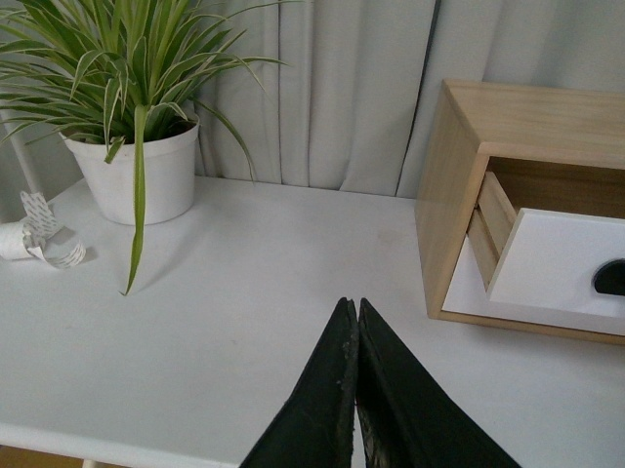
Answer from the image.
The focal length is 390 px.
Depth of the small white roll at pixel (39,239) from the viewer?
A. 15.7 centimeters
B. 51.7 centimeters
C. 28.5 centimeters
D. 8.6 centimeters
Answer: B
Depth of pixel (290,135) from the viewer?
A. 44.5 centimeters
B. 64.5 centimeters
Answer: B
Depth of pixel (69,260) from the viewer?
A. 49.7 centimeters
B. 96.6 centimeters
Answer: A
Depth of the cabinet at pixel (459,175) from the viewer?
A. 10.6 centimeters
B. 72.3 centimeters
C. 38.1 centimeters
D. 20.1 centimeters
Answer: C
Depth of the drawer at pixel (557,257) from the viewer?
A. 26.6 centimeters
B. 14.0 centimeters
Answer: A
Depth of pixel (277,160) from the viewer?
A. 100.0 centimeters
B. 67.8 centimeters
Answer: B
